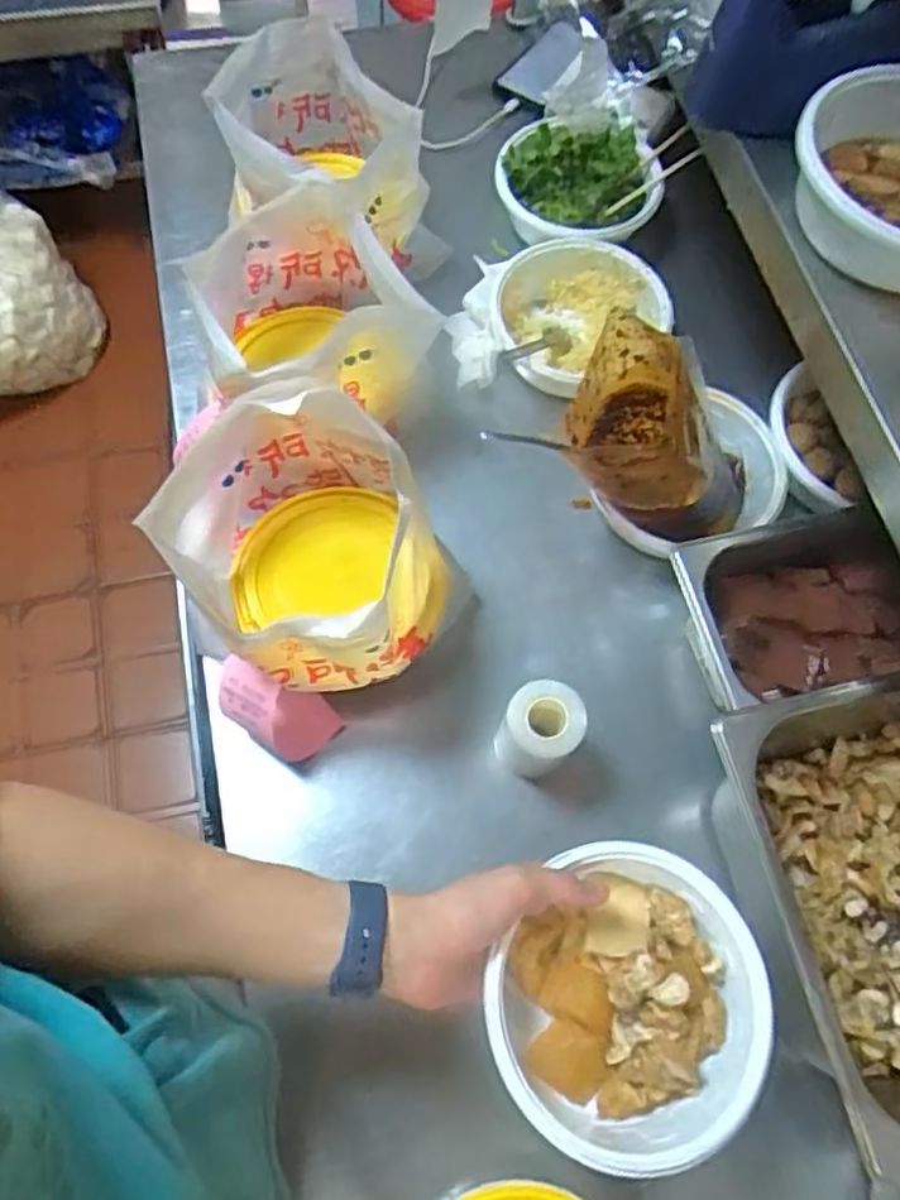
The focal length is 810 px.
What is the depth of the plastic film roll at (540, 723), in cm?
61.5
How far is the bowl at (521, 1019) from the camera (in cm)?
48.5
